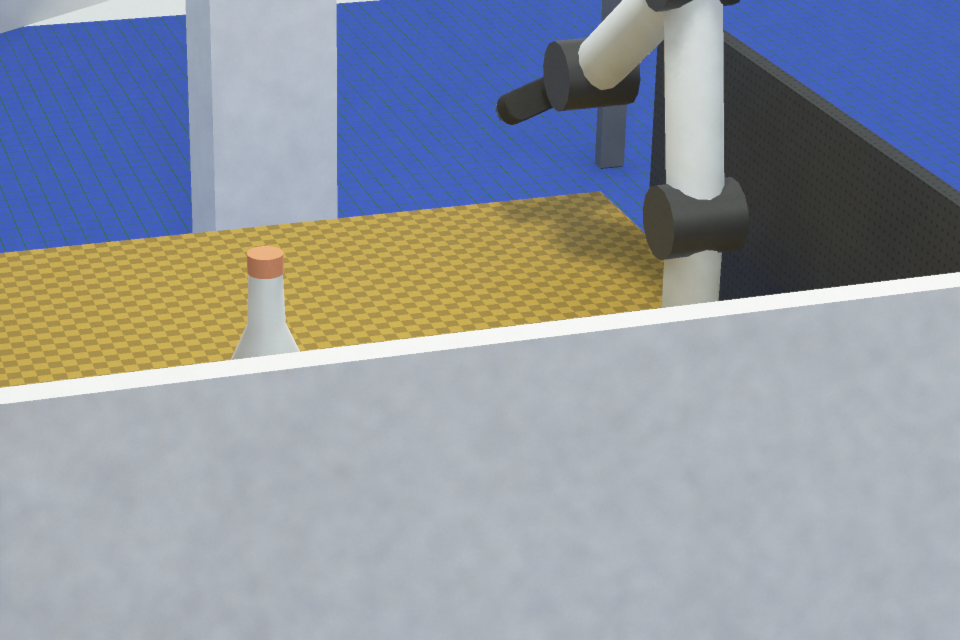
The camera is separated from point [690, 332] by 136cm.
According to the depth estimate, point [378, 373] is 130cm from the camera.
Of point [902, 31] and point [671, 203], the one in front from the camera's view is point [671, 203].
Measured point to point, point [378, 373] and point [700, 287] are 111cm apart.
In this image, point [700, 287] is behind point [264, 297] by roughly 49cm.
